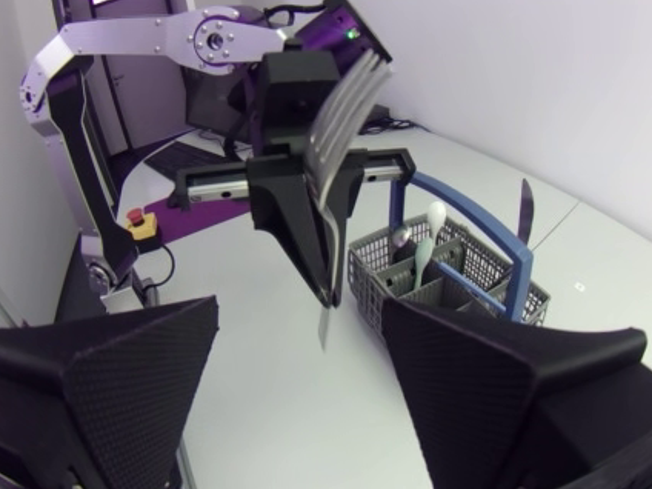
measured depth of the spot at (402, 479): 11.9 inches
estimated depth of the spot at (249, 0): 79.1 inches
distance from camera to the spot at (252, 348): 18.7 inches
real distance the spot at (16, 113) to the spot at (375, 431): 103.5 inches
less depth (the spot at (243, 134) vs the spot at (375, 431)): The spot at (375, 431)
